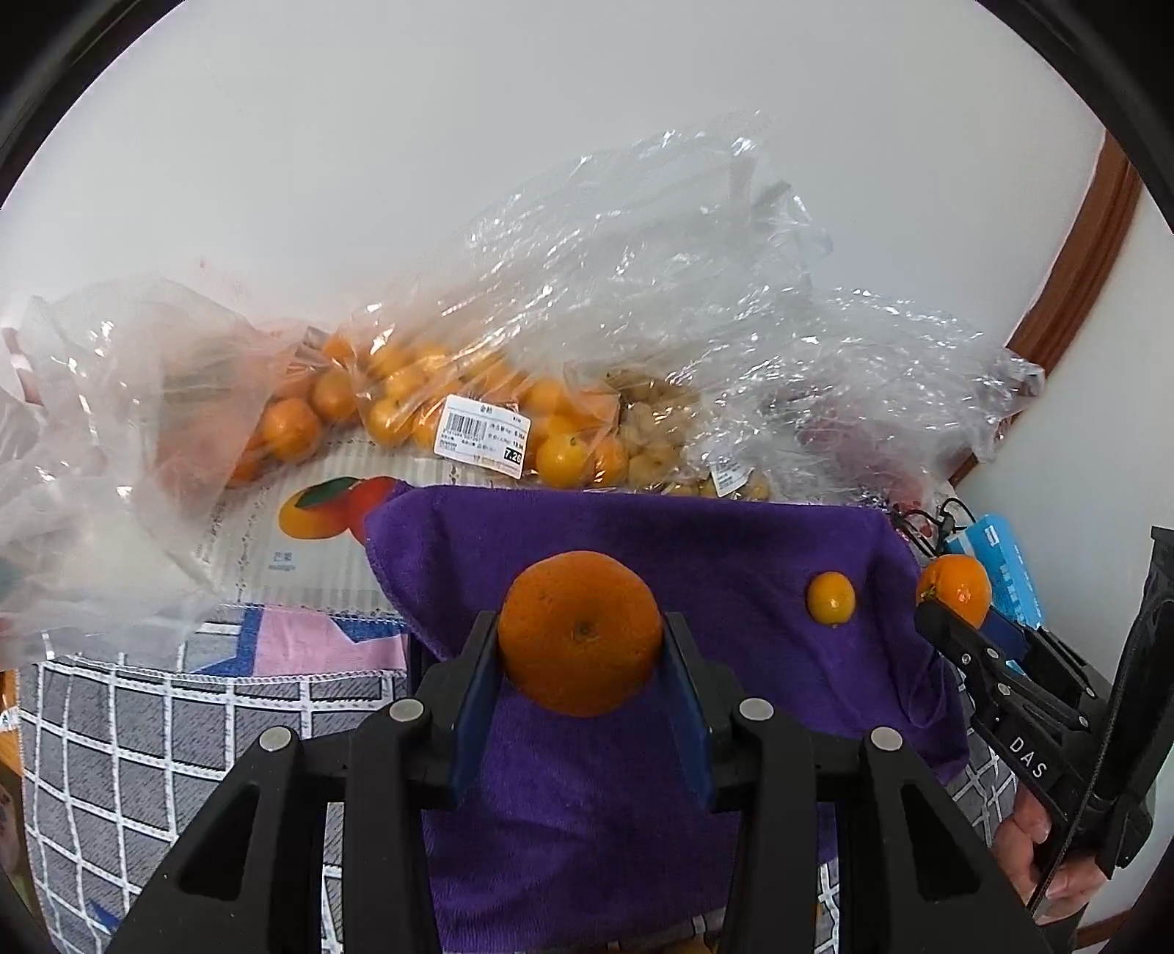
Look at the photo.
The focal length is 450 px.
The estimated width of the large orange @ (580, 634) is 39 mm.
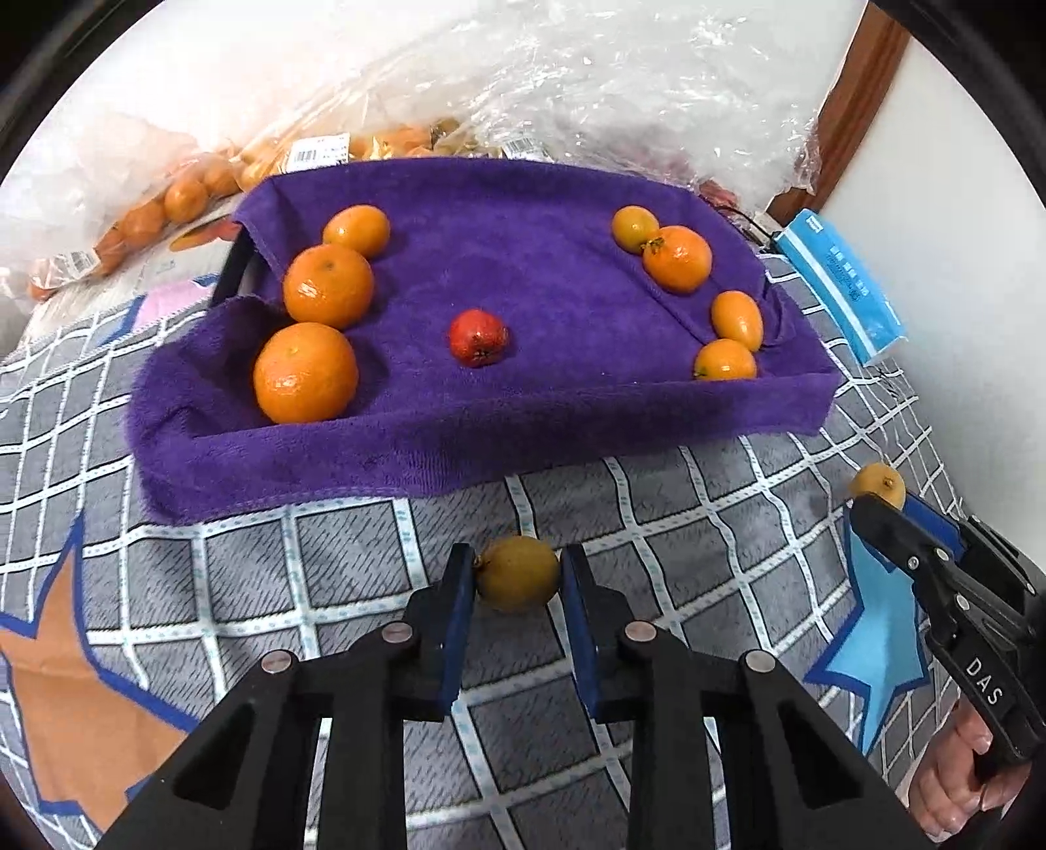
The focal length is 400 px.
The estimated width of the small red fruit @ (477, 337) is 24 mm.
